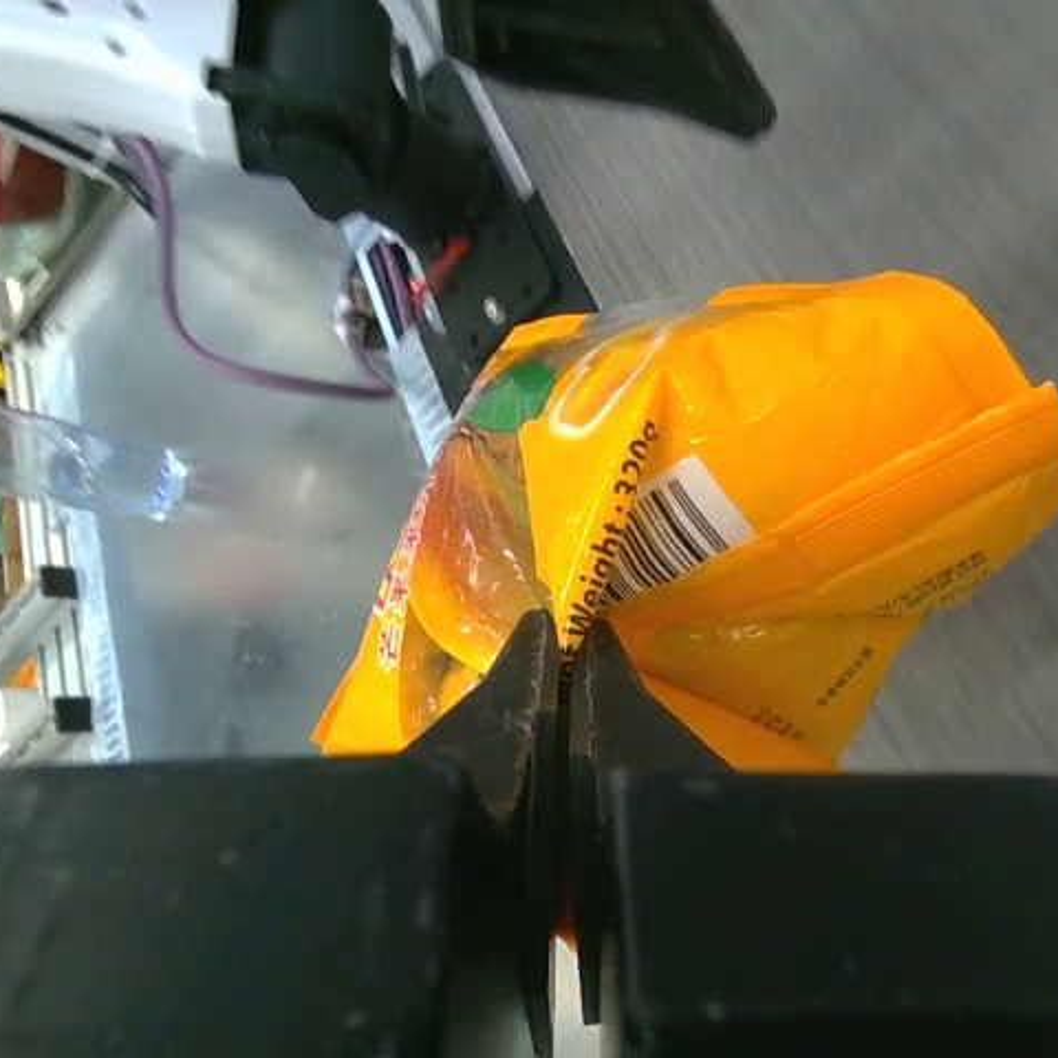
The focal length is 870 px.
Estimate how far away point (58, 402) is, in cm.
79.0
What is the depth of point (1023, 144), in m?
0.32
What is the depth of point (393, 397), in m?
0.50
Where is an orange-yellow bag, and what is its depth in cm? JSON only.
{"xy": [768, 474], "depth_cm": 12.8}
